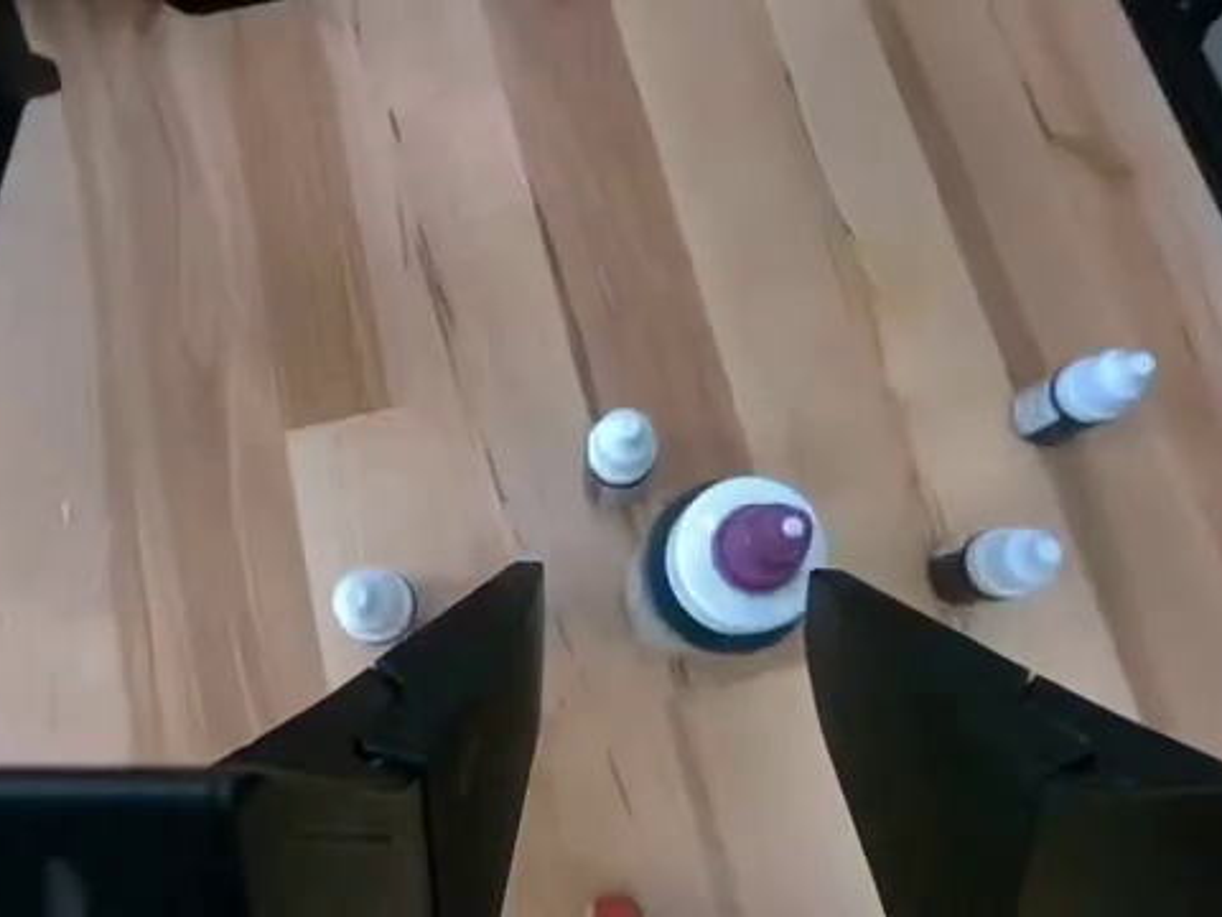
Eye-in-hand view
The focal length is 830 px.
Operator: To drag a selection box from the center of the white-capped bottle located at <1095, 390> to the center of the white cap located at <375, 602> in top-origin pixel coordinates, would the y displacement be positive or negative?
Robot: positive
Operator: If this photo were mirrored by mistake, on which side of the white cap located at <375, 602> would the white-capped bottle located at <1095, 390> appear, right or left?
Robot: left
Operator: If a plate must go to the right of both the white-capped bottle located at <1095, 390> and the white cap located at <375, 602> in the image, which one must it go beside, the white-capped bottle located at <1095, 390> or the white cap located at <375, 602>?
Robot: the white-capped bottle
